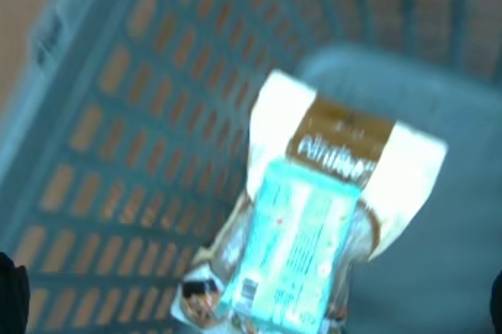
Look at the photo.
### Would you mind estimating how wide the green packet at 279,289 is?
Approx. 67 millimetres.

